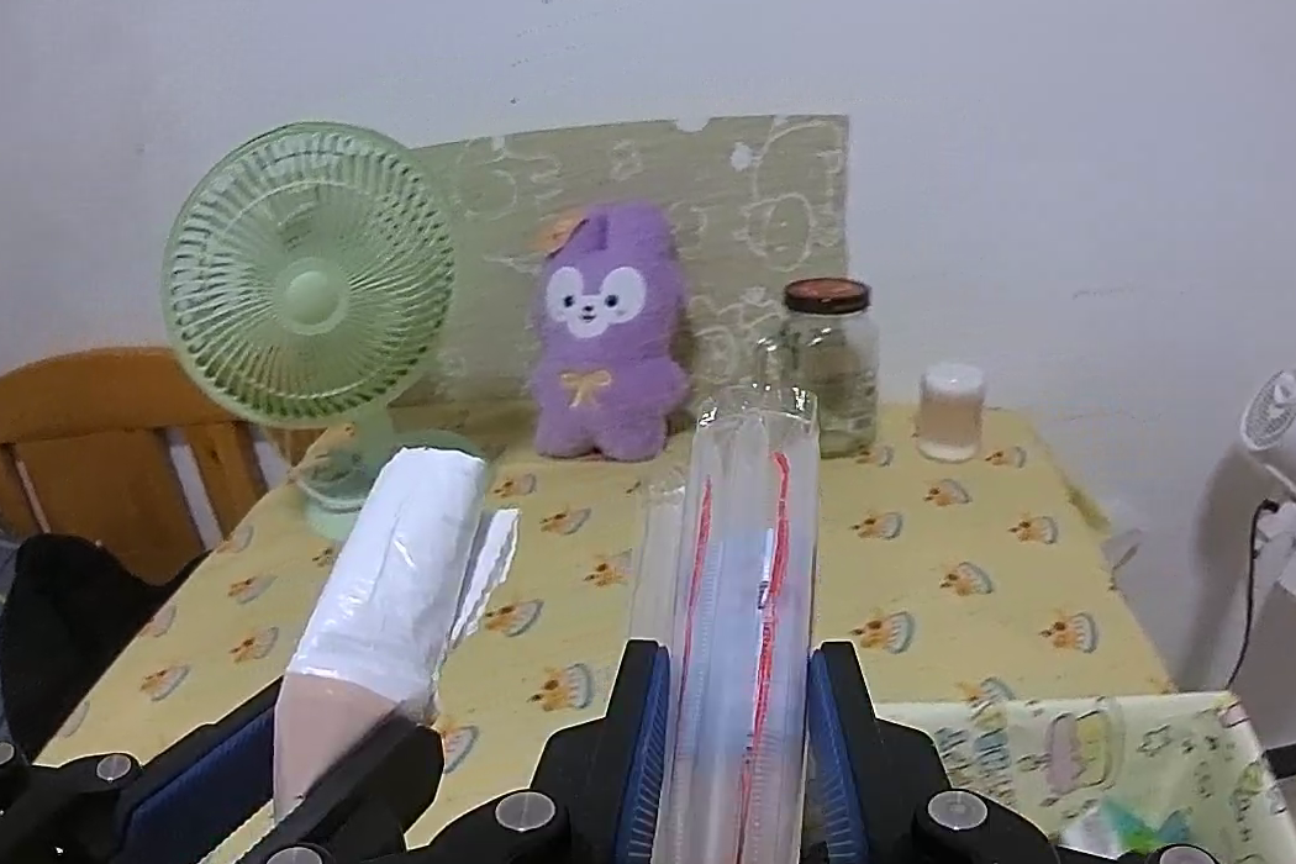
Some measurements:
**Question:** If the camera image were flipped horizontally, on which side of the purple plush toy would the green desk fan appear, right or left? Return JSON.
**Answer:** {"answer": "right"}

**Question:** Which way do you tap the purple plush toy, left or right in this view, to close the gap between it and the green desk fan? Return JSON.
**Answer:** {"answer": "left"}

**Question:** With a depth crop keeping only points closer than some threshold, which of the green desk fan or the purple plush toy could be kept while the other is removed? Return JSON.
**Answer:** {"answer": "the green desk fan"}

**Question:** If you read the image row by row starting at the top edge, which of the green desk fan or the purple plush toy comes up first? Return JSON.
**Answer:** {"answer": "the green desk fan"}

